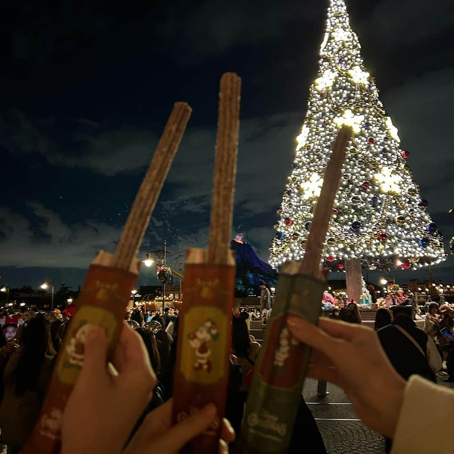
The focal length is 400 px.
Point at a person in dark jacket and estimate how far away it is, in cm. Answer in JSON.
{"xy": [407, 349], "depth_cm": 470.3}
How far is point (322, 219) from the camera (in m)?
1.98
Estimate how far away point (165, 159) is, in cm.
203.6
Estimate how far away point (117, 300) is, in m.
1.97
